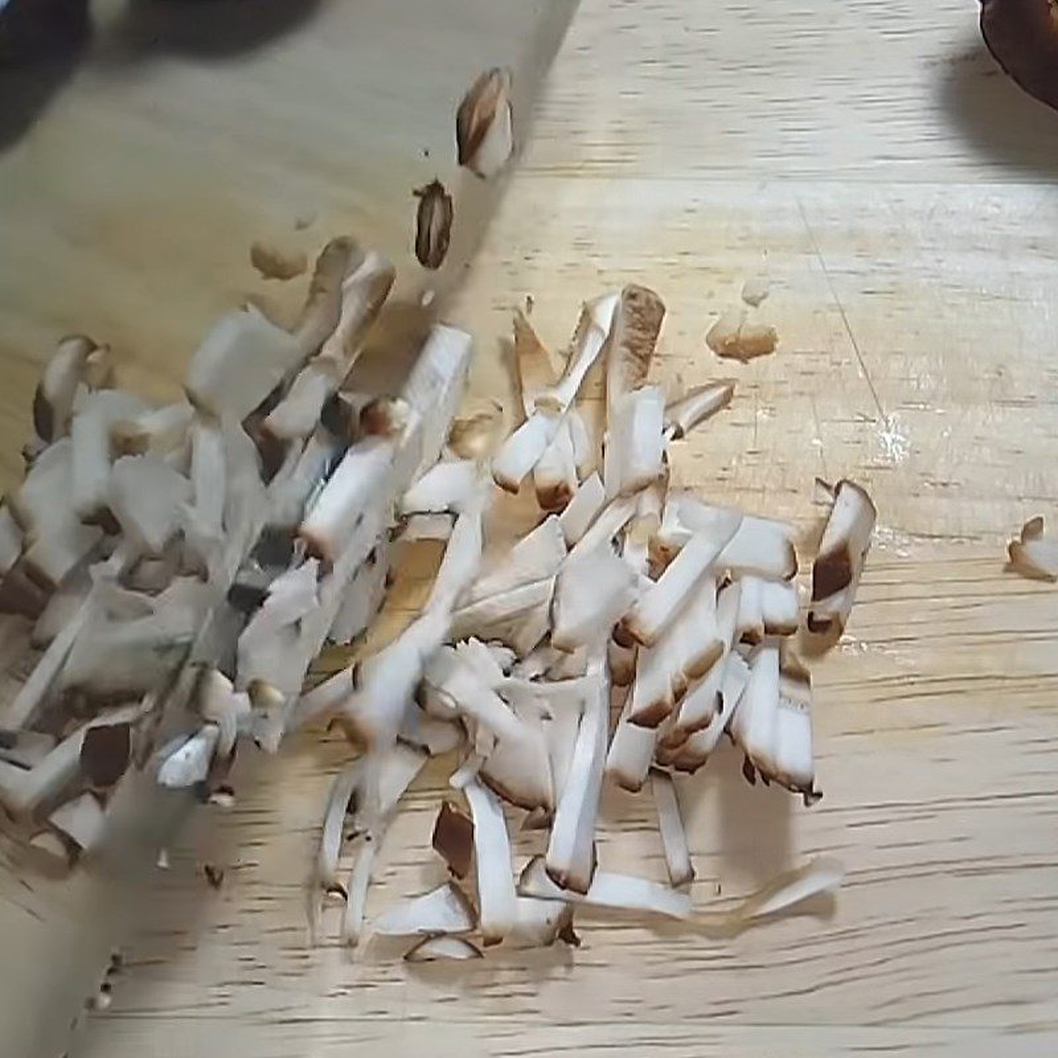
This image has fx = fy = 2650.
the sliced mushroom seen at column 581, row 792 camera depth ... 33.8 cm
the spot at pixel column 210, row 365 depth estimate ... 34.0 cm
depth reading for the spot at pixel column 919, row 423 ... 37.5 cm
